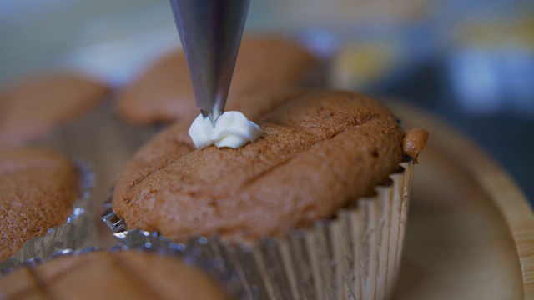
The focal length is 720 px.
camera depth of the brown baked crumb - 165 mm.
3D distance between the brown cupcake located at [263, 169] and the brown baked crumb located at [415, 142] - 36 mm.
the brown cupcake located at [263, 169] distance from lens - 158 mm.
